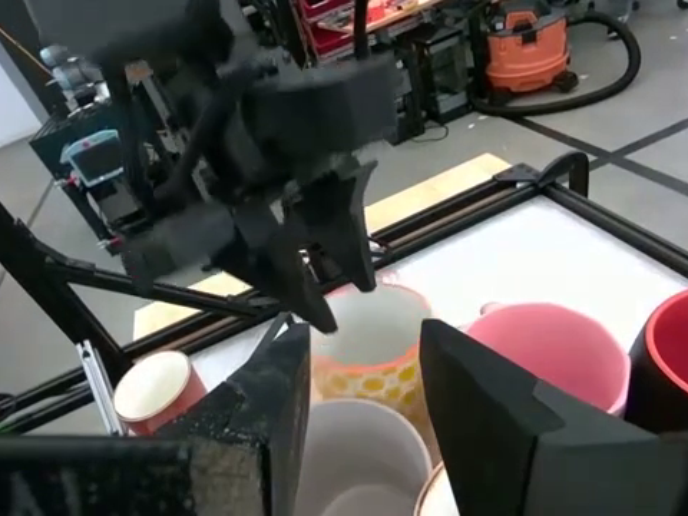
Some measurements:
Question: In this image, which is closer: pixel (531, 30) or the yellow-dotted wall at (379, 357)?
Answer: The yellow-dotted wall at (379, 357).

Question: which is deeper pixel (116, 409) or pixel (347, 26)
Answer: Pixel (347, 26).

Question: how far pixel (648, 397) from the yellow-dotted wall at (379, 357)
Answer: About 13.9 cm.

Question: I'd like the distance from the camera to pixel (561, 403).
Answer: About 6.8 cm.

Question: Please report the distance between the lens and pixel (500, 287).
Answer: About 61.6 cm.

